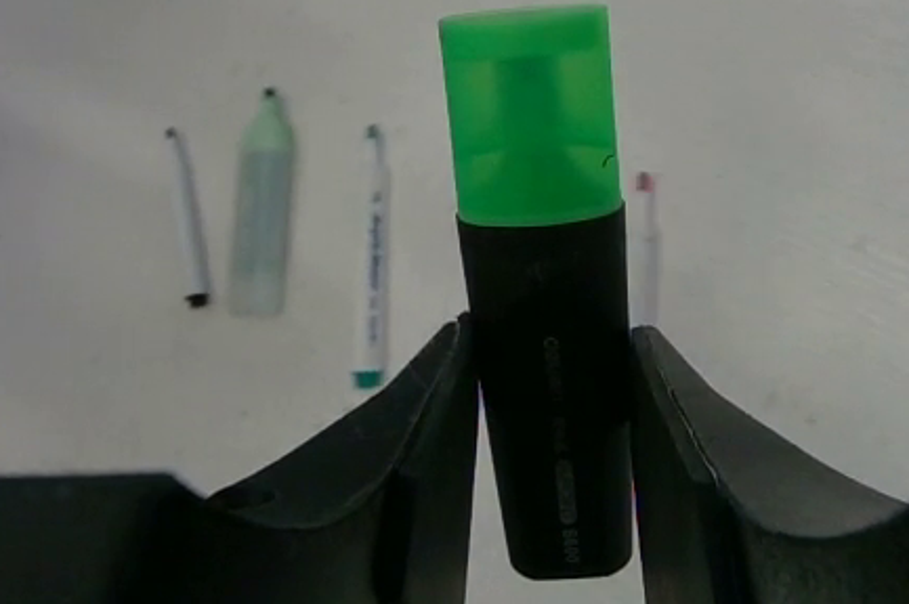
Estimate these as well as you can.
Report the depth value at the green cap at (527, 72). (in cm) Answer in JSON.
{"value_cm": 12.1}

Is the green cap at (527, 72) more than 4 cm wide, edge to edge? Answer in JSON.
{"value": false}

